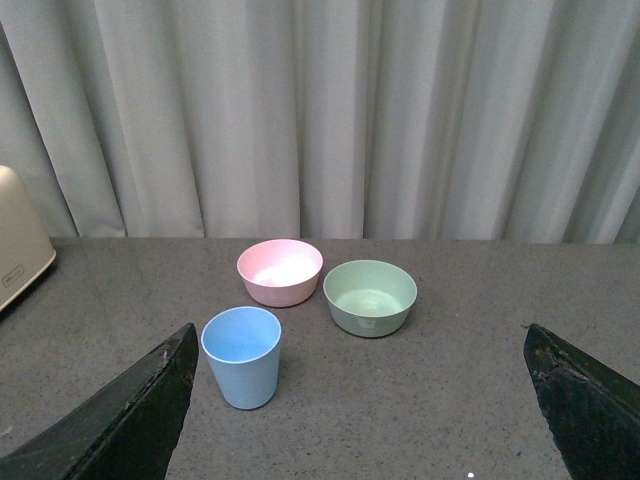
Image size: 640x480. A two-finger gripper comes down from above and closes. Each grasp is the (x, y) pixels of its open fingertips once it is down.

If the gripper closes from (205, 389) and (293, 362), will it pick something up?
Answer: Yes

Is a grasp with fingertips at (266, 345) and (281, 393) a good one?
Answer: Yes

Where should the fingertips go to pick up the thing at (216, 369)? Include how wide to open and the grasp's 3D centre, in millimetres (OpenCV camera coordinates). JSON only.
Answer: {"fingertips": [[204, 388], [292, 369]], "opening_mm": 83, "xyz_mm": [-67, 126, 375]}

